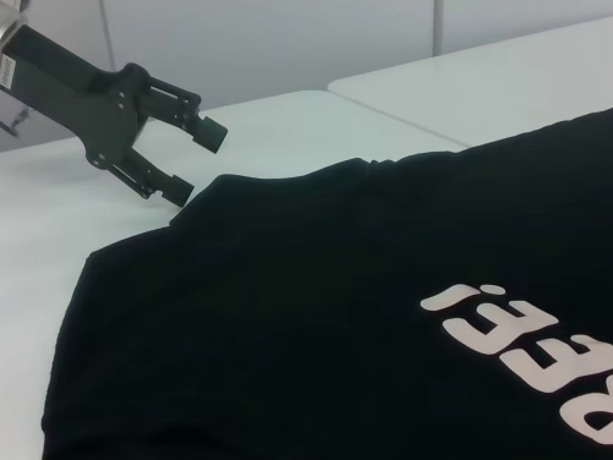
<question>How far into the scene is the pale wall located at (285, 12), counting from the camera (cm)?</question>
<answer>about 85.9cm</answer>
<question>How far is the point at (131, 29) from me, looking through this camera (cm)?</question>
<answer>about 80.4cm</answer>
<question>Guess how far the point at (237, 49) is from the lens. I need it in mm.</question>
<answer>about 855mm</answer>
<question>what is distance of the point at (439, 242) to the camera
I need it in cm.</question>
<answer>about 47.8cm</answer>
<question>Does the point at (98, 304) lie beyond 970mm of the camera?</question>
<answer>no</answer>
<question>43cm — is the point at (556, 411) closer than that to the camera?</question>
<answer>yes</answer>
